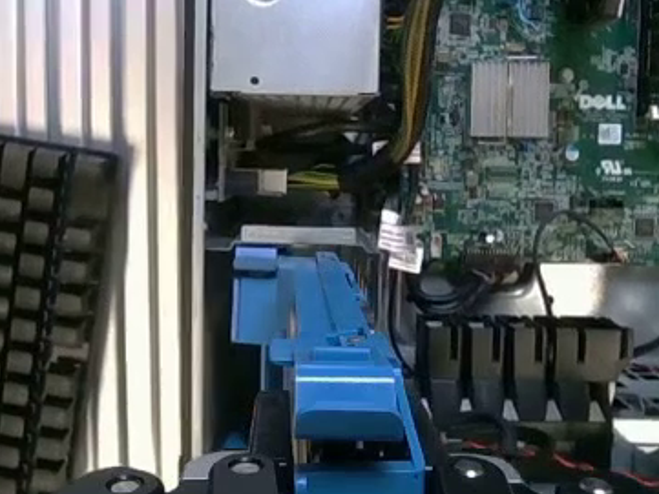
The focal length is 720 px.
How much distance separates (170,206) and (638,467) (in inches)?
11.29

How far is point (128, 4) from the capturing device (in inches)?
16.61

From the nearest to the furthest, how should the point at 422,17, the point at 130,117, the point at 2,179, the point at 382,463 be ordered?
the point at 382,463 → the point at 422,17 → the point at 2,179 → the point at 130,117

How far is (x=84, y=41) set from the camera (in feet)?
1.39

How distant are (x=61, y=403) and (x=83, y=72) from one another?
0.20 meters

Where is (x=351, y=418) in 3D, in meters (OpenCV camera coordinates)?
(0.003, 0.028, 0.119)

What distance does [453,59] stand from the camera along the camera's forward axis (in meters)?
0.41

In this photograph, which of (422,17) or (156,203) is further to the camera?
(156,203)

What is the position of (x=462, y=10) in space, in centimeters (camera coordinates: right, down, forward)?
(7.6, -13.6, 40.7)

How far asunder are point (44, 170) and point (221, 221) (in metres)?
0.15

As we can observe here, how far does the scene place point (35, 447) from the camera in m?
0.42

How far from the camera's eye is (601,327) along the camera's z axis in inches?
14.24

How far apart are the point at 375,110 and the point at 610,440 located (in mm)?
202

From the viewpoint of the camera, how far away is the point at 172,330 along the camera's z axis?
1.455ft

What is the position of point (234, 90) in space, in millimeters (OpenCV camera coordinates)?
(-36, -59, 265)

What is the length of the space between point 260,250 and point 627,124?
0.823 feet

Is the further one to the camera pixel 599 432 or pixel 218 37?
pixel 599 432

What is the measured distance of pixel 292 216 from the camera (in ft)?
1.15

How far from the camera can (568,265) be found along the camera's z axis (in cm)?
43.9

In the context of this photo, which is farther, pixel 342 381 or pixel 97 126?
pixel 97 126

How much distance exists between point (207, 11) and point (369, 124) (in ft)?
0.34

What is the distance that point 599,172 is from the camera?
42.2cm

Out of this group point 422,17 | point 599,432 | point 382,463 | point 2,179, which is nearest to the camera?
point 382,463
